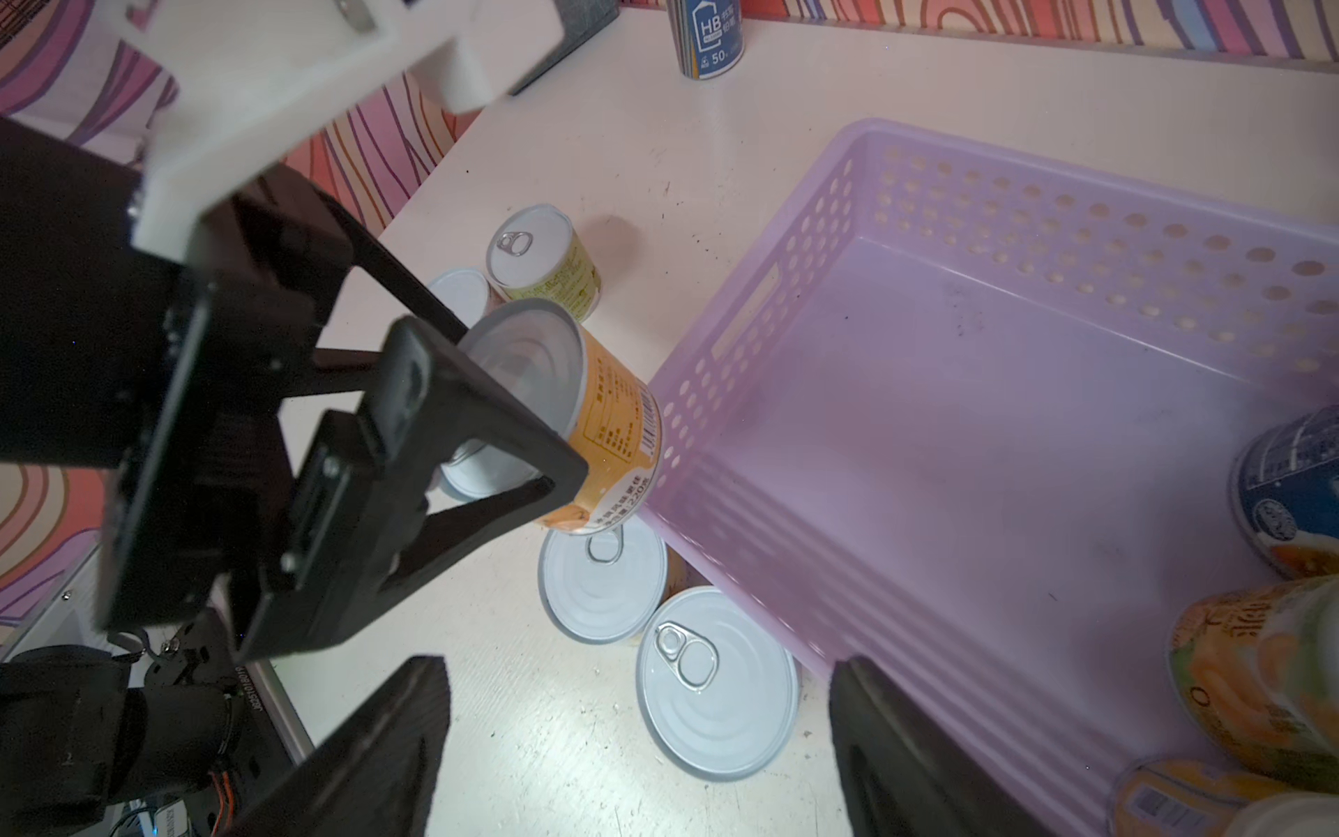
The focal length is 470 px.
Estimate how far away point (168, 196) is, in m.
0.08
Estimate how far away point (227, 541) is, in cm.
8.6
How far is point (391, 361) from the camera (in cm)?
8.8
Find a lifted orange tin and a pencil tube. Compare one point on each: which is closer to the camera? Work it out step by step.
Lifted orange tin: pixel (608, 405), depth ≈ 16.7 cm
Pencil tube: pixel (712, 37), depth ≈ 43.6 cm
Depths: 16.7 < 43.6
Answer: lifted orange tin
